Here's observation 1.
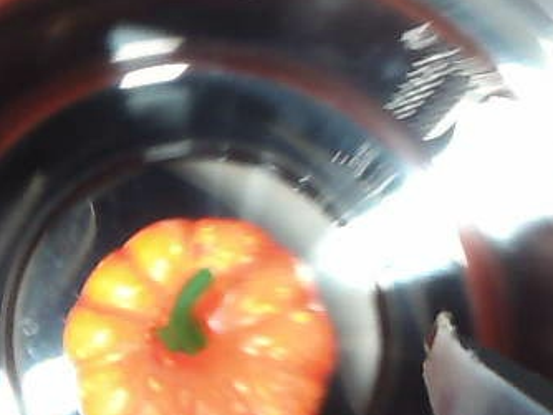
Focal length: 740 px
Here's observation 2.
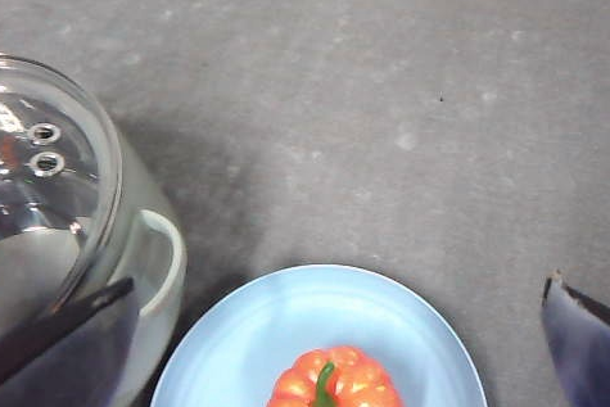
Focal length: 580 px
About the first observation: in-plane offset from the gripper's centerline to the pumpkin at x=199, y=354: 0.8 cm right, 3.5 cm down
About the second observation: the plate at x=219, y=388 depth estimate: 37.0 cm
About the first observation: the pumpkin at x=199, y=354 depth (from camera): 19.4 cm
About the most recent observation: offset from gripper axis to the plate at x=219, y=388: 7.8 cm left, 18.4 cm down
